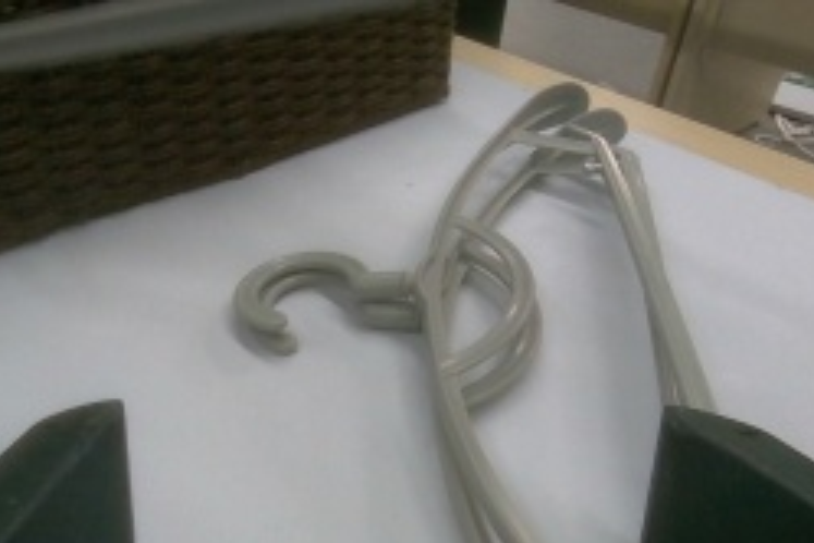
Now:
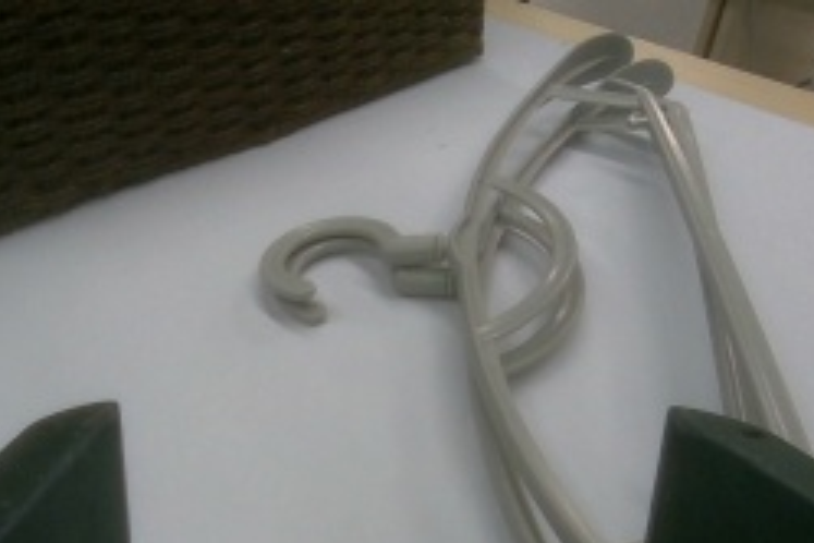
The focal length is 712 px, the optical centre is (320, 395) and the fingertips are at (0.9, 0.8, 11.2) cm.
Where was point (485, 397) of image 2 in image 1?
[447, 427]
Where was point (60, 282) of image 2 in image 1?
[36, 308]
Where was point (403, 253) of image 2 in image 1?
[372, 288]
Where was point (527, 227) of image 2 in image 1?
[489, 265]
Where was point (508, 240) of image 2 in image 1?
[471, 277]
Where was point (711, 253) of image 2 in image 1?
[657, 295]
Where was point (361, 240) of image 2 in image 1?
[332, 274]
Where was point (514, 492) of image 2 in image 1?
[473, 518]
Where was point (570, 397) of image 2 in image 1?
[526, 429]
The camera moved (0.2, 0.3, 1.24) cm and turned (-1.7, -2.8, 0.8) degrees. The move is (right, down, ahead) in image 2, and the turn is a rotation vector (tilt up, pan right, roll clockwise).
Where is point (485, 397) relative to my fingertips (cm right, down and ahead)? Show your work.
Match in image 1: (447, 427)
Lens distortion: small
With the camera's turn undone = (447, 427) rotated by (1.7, 2.8, -0.8) degrees = (483, 404)
Disparity in y = 404 - 397 = 7 px, too small to triangulate
Estimated depth ≈ 25.0 cm
Right of the camera = (x - centre x) × depth / focal length = (485 - 320) × 25.0 / 712 = 5.8 cm
Down from the camera = (y - centre y) × depth / focal length = (397 - 395) × 25.0 / 712 = 0.1 cm
Offset = (right, down, depth) - fingertips = (5.8, 0.1, 25.0) - (0.9, 0.8, 11.2) = (4.9, -0.7, 13.8) cm
Would the fingertips close on that exact spot? no
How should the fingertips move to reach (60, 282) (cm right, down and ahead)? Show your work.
Match in image 1: (36, 308)
Lens distortion: small
With the camera's turn undone = (36, 308) rotated by (1.7, 2.8, -0.8) degrees = (73, 292)
Disparity in x = 73 - 60 = 13 px
Pixels from centre = 73 - 320 = -247 px
Depth = (focal length × move right - pixels from centre × move ahead) / disparity = (712 × 0.2 - (-247) × 1.24) / 13 = (142.4 - (-306.28)) / 13 = 448.68 / 13 = 34.5 cm
Right of the camera = (x - centre x) × depth / focal length = (60 - 320) × 34.5 / 712 = -12.6 cm
Down from the camera = (y - centre y) × depth / focal length = (282 - 395) × 34.5 / 712 = -5.5 cm
Offset = (right, down, depth) - fingertips = (-12.6, -5.5, 34.5) - (0.9, 0.8, 11.2) = (-13.5, -6.3, 23.3) cm
Would the fingertips close on that exact spot? no
